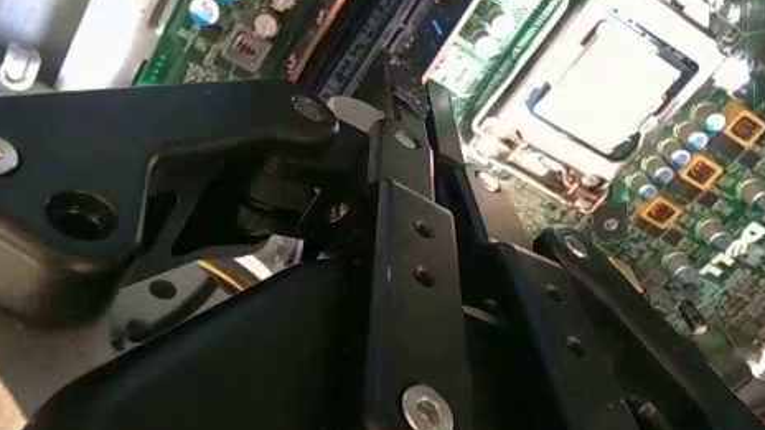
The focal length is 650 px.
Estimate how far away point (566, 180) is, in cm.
20.8
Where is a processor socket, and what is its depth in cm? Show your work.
Position in the image: (619, 61)
Endpoints: (513, 174), (670, 5)
Span in the image = √((670 − 513)² + (174 − 5)²) = 231 px
Physical span ≈ 6.7 cm
Depth = focal length × physical span ÷ span in the image = 650 × 6.7 ÷ 231 = 18.9 cm
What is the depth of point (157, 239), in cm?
9.3
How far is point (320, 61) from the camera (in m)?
0.181
